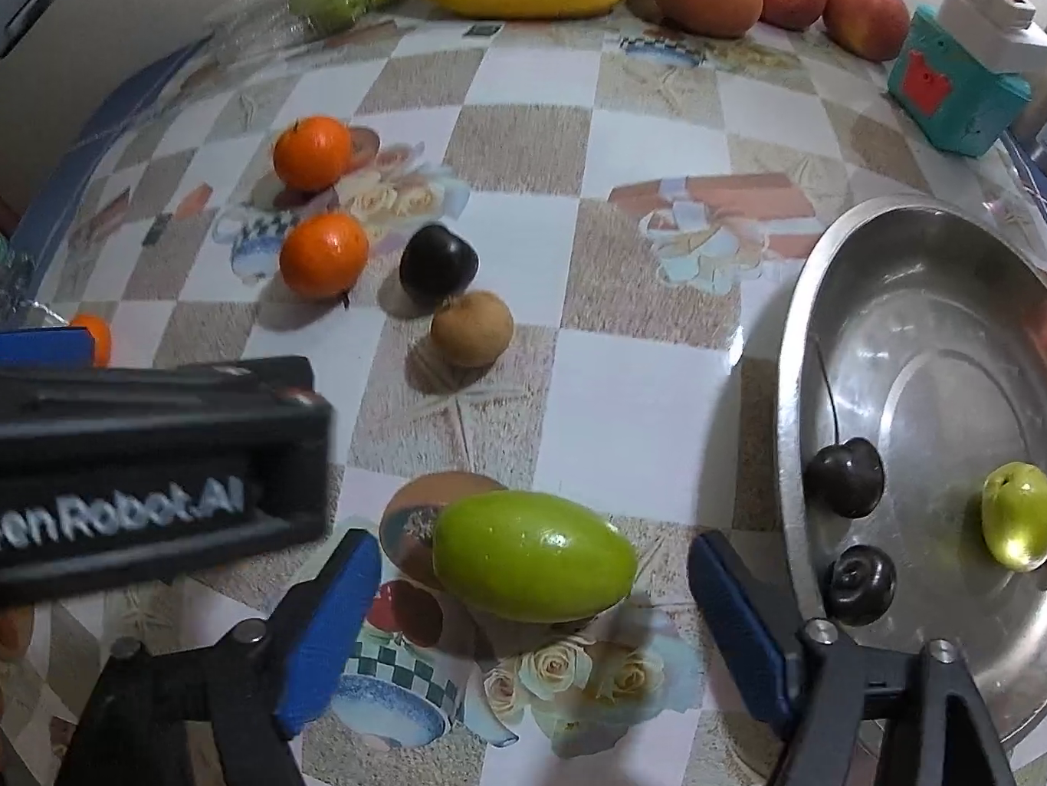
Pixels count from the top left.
**Which one is physically more compact, the oval green fruit at (517, 554) or the dark fruit at (845, 478)?**
the dark fruit

**In this photo, which way must the dark fruit at (845, 478) travel vertically to reach the steel bowl at (909, 356): up or down?**
up

**Compared with the oval green fruit at (517, 554), is the steel bowl at (909, 356) on the right or the left in the picture?**
right

**When the steel bowl at (909, 356) is moved to the oval green fruit at (517, 554), is the motion up or down in the image?**
down

**Moving the dark fruit at (845, 478) toward the oval green fruit at (517, 554): is that a move to the left or to the right in this view?**
left

